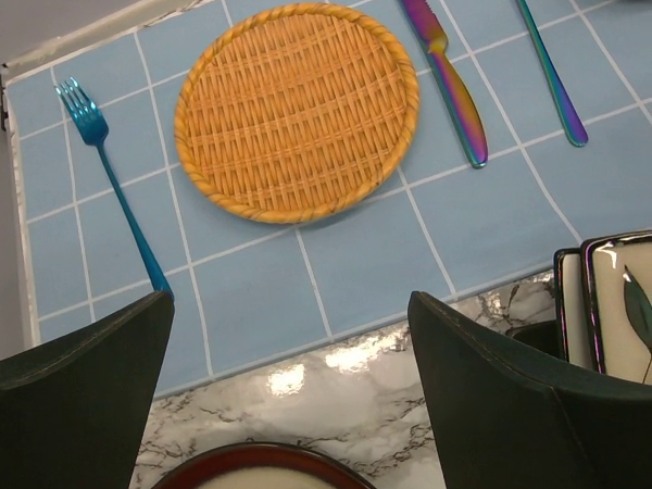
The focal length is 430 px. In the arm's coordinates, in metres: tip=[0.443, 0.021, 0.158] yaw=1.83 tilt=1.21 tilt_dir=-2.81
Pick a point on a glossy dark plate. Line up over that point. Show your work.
Glossy dark plate: at (230, 459)
Spot straight below the gripper: (336, 344)
Gap right in the picture ≈ -0.064 m
Gap up in the picture ≈ -0.068 m
Picture right, in the arm's axes = (cos(yaw), sin(yaw)) = (cos(1.83), sin(1.83)) = (-0.256, 0.967)
Picture up, in the arm's axes = (-sin(yaw), cos(yaw)) = (-0.967, -0.256)
Move = gap right × picture right + gap up × picture up = -0.064 × (-0.256, 0.967) + (-0.068) × (-0.967, -0.256) = (0.082, -0.044) m
Goal = tip + move = (0.443, 0.021) + (0.082, -0.044) = (0.525, -0.023) m
Distance to move = √(0.082² + (-0.044)²) = 0.093 m
Lined up before the move (within 0.02 m)? 0.093 ≥ 0.02, so no
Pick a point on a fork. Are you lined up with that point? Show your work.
Fork: at (88, 118)
Spot straight below the gripper: (336, 344)
Gap right in the picture ≈ -0.197 m
Gap up in the picture ≈ 0.184 m
Picture right, in the arm's axes = (cos(yaw), sin(yaw)) = (cos(1.83), sin(1.83)) = (-0.256, 0.967)
Picture up, in the arm's axes = (-sin(yaw), cos(yaw)) = (-0.967, -0.256)
Move = gap right × picture right + gap up × picture up = -0.197 × (-0.256, 0.967) + 0.184 × (-0.967, -0.256) = (-0.127, -0.238) m
Goal = tip + move = (0.443, 0.021) + (-0.127, -0.238) = (0.316, -0.217) m
Distance to move = √((-0.127)² + (-0.238)²) = 0.270 m
Lined up (within 0.02 m)? 0.270 ≥ 0.02, so no
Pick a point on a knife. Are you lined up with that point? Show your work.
Knife: at (428, 29)
Spot straight below the gripper: (336, 344)
Gap right in the picture ≈ 0.078 m
Gap up in the picture ≈ 0.230 m
Picture right, in the arm's axes = (cos(yaw), sin(yaw)) = (cos(1.83), sin(1.83)) = (-0.256, 0.967)
Picture up, in the arm's axes = (-sin(yaw), cos(yaw)) = (-0.967, -0.256)
Move = gap right × picture right + gap up × picture up = 0.078 × (-0.256, 0.967) + 0.230 × (-0.967, -0.256) = (-0.242, 0.017) m
Goal = tip + move = (0.443, 0.021) + (-0.242, 0.017) = (0.201, 0.038) m
Distance to move = √((-0.242)² + 0.017²) = 0.243 m
Lined up (within 0.02 m)? 0.243 ≥ 0.02, so no
